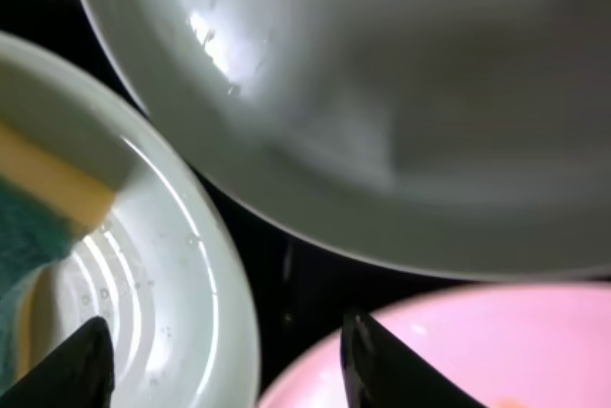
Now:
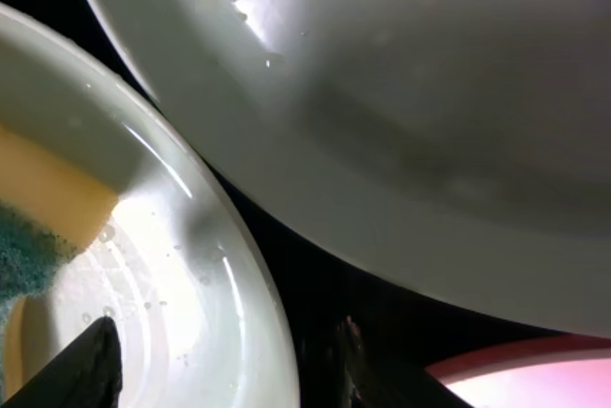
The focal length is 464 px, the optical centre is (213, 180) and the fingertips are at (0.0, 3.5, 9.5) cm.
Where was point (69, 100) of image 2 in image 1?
[77, 119]
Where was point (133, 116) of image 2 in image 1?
[129, 130]
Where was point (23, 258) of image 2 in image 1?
[47, 235]
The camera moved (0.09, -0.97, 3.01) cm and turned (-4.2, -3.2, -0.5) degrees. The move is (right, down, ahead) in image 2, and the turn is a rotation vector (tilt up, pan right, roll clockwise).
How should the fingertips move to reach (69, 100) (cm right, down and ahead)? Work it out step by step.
In image 1: (77, 119)
Lens distortion: small
With the camera's turn undone = (77, 119) rotated by (4.2, 3.2, 0.5) degrees = (104, 84)
Disparity in x = 104 - 69 = 35 px
Pixels from centre = 104 - 213 = -109 px
Depth = (focal length · move right - pixels from centre · move ahead) / disparity = (464 · 0.09 - (-109) · 3.01) / 35 = (41.76 - (-328.09)) / 35 = 369.85 / 35 = 10.6 cm
Right of the camera = (x - centre x) · depth / focal length = (69 - 213) · 10.6 / 464 = -3.3 cm
Down from the camera = (y - centre y) · depth / focal length = (100 - 180) · 10.6 / 464 = -1.8 cm
Offset = (right, down, depth) - fingertips = (-3.3, -1.8, 10.6) - (0.0, 3.5, 9.5) = (-3.3, -5.3, 1.1) cm
Between the fingers? no
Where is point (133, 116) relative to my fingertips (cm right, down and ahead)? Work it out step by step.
In image 1: (129, 130)
Lens distortion: small
With the camera's turn undone = (129, 130) rotated by (4.2, 3.2, 0.5) degrees = (155, 95)
Disparity in x = 155 - 133 = 22 px
Pixels from centre = 155 - 213 = -58 px
Depth = (focal length · move right - pixels from centre · move ahead) / disparity = (464 · 0.09 - (-58) · 3.01) / 22 = (41.76 - (-174.58)) / 22 = 216.34 / 22 = 9.8 cm
Right of the camera = (x - centre x) · depth / focal length = (133 - 213) · 9.8 / 464 = -1.7 cm
Down from the camera = (y - centre y) · depth / focal length = (116 - 180) · 9.8 / 464 = -1.4 cm
Offset = (right, down, depth) - fingertips = (-1.7, -1.4, 9.8) - (0.0, 3.5, 9.5) = (-1.7, -4.9, 0.3) cm
Between the fingers? no
